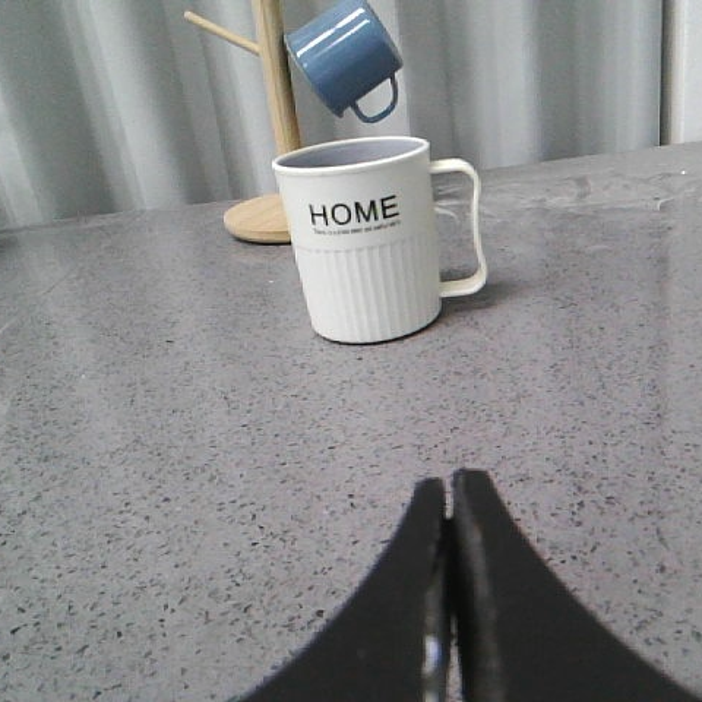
fingertip distance (the cup at (375, 242)) - 25.4 cm
